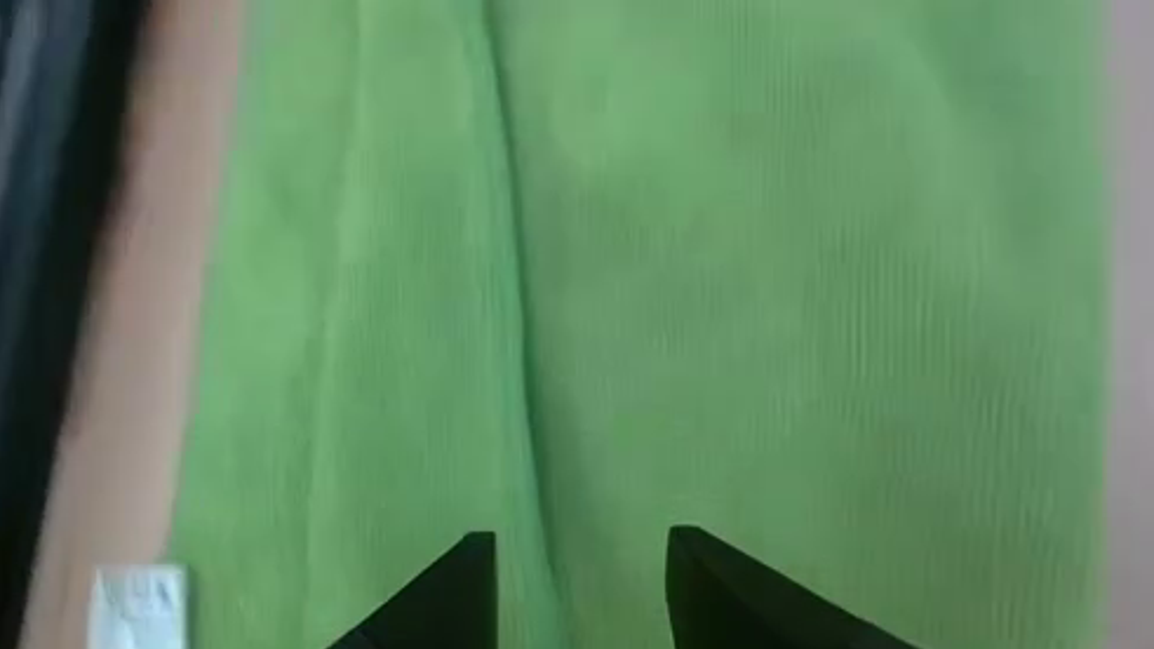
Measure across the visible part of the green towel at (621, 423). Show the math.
Physical span ~ 19.1 cm
Edge pixels: (191, 423), (1101, 423)
Span in pixels = 1101 - 191 = 910 px
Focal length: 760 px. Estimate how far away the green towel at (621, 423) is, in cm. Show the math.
Depth = focal length * physical span / span in pixels = 760 * 19.1 / 910 = 16.0 cm
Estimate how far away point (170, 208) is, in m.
0.207
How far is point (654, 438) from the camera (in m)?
0.153
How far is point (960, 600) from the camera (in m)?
0.130
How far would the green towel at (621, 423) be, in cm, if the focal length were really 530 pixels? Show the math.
Depth = focal length * physical span / span in pixels = 530 * 19.1 / 910 = 11.1 cm
